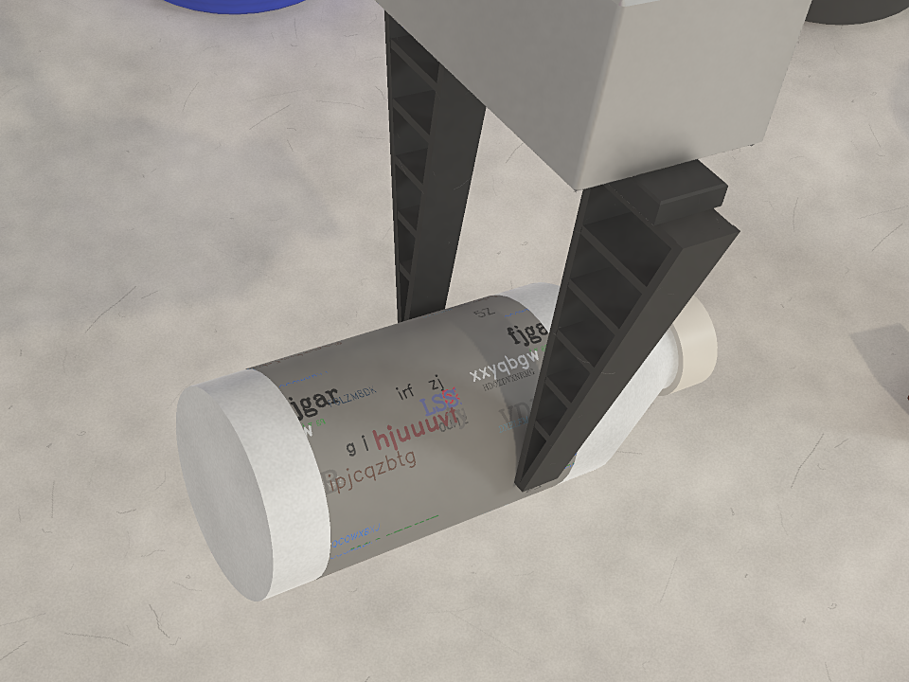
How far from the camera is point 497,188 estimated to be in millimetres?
620

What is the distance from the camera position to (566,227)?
1.989 ft

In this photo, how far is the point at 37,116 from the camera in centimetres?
64.1

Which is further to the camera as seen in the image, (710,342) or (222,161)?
(222,161)

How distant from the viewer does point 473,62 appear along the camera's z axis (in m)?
0.276

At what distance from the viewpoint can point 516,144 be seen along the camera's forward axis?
2.098 ft

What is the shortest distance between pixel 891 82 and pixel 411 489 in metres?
0.448

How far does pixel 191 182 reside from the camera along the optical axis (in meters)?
0.617

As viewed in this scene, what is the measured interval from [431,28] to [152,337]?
0.305m

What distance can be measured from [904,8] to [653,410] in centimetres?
30.0

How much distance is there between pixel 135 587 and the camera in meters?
0.487

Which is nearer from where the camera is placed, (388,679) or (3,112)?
(388,679)

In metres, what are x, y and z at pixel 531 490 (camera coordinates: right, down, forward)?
(0.020, 0.039, 0.357)

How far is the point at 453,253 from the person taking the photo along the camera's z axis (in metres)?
0.364

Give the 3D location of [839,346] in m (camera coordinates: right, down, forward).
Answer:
(0.161, 0.002, 0.568)

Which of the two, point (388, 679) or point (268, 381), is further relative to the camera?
point (388, 679)

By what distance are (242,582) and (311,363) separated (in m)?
0.057
